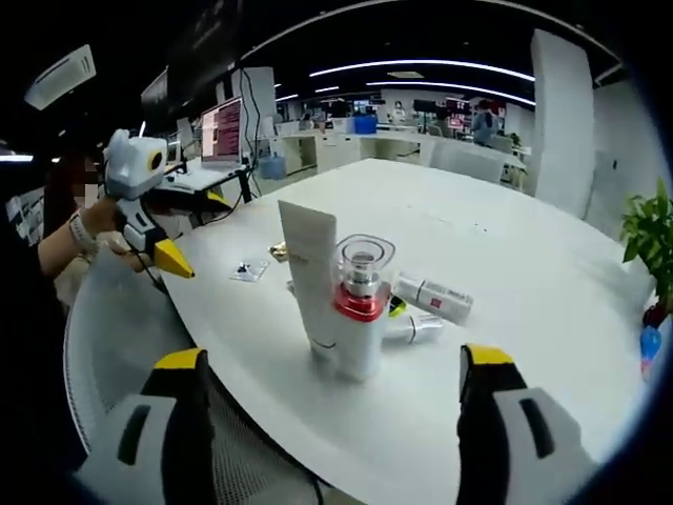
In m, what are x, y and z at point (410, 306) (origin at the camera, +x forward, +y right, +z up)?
(0.306, 0.113, -0.081)

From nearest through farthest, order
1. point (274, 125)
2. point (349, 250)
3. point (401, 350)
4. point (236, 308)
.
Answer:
point (349, 250) < point (401, 350) < point (236, 308) < point (274, 125)

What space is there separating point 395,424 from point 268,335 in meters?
0.200

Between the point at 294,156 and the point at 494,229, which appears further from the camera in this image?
the point at 294,156

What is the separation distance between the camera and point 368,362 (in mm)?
195

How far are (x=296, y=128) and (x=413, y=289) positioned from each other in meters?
3.900

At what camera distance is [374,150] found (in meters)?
2.822

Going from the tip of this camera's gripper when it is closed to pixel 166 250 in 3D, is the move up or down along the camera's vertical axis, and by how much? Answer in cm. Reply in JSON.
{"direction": "up", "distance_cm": 5.6}

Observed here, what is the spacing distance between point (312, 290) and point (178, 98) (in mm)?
921

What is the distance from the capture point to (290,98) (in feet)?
15.161

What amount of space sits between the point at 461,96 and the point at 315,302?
596.0 centimetres

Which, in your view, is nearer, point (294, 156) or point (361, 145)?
point (361, 145)

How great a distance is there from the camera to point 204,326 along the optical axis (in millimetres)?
290

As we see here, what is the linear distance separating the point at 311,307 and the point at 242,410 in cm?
15.7

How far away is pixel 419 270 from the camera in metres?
0.369

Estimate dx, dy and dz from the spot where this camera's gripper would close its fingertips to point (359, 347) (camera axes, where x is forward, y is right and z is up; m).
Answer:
(0.049, 0.010, -0.027)

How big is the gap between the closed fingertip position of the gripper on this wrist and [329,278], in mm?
56

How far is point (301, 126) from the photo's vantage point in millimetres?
3478

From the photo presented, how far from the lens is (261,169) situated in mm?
3547

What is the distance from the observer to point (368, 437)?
6.40 inches

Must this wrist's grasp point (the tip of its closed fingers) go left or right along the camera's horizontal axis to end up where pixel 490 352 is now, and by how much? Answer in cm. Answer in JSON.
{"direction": "right", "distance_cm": 6.3}

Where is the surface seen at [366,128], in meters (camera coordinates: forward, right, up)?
(2.654, 0.440, 1.670)

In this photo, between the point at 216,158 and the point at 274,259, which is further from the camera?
the point at 216,158

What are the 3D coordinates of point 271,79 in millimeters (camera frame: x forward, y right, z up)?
(3772, -1418, 3938)

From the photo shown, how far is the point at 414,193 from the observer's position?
27.08 inches

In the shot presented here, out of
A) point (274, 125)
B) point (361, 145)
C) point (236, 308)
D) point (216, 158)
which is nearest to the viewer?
point (236, 308)

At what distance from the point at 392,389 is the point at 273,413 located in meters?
0.134
